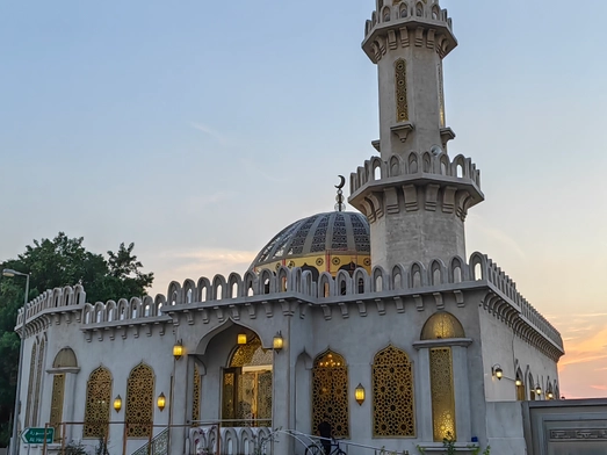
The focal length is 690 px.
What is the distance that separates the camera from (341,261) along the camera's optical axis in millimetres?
26822

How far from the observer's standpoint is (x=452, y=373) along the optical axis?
1786 centimetres

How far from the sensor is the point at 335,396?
64.0 ft

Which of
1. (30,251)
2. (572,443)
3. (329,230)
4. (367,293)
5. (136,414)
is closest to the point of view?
(572,443)

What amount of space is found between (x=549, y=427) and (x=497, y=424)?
1.27 m

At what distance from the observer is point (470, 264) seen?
60.0 feet

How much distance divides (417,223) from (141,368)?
1039 centimetres

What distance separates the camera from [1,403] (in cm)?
3212

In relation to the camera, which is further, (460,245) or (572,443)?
(460,245)

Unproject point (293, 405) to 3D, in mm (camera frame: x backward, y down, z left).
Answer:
(-18783, 4816, 281)

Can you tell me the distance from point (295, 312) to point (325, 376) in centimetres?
208

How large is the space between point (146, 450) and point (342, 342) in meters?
7.21

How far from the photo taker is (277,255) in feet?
92.0

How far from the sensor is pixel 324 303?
19951 mm

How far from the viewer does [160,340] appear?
76.1ft

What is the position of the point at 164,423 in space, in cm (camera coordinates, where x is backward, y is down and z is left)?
(-2211, 622, 443)

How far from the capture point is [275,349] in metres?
19.1

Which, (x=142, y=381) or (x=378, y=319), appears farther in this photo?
(x=142, y=381)

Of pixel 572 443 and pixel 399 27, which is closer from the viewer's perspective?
pixel 572 443

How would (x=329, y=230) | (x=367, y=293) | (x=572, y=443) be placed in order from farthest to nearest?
(x=329, y=230), (x=367, y=293), (x=572, y=443)

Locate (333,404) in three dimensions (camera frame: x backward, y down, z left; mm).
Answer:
(-19481, 4963, -847)

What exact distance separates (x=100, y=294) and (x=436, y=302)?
22.3 meters

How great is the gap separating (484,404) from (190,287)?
923 centimetres
